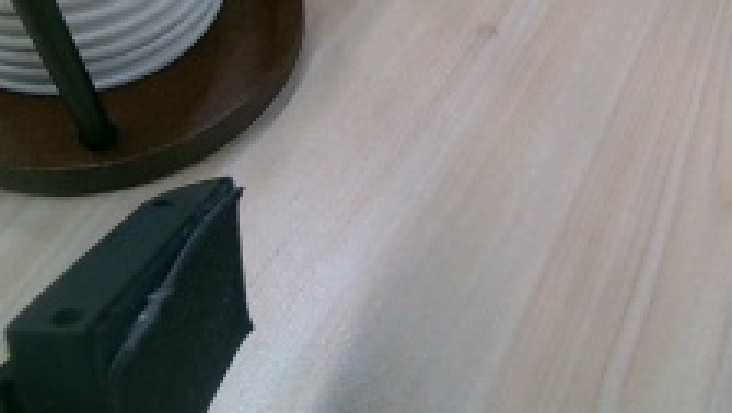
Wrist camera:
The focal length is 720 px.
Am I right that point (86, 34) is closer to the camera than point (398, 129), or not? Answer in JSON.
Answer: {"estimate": true}
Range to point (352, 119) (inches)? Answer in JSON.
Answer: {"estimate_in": 7.4}
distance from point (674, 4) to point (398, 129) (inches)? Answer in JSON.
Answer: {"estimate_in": 4.0}
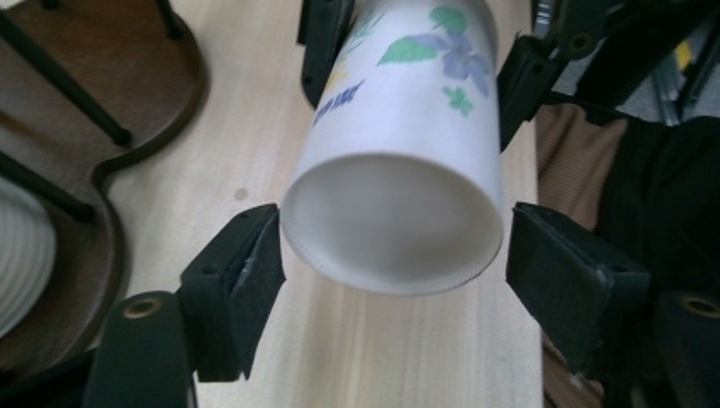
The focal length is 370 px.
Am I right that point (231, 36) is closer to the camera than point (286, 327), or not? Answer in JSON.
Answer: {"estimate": false}
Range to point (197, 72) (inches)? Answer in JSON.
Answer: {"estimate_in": 7.3}
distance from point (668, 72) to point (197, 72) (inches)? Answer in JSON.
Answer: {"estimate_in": 57.4}
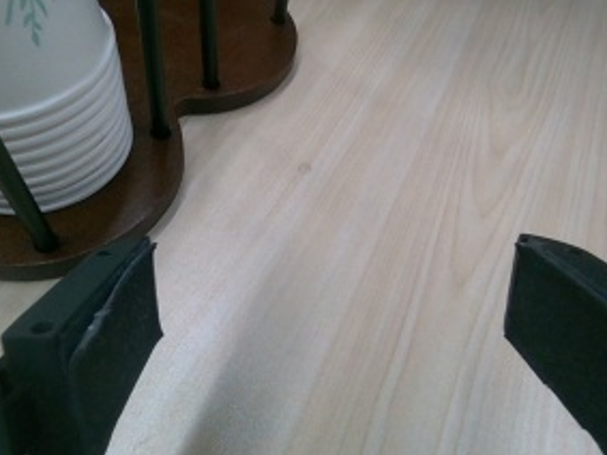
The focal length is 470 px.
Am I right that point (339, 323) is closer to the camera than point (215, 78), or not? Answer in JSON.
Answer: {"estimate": true}
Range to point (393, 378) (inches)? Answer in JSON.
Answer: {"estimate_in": 6.4}
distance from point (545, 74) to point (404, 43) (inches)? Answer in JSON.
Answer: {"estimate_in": 3.4}
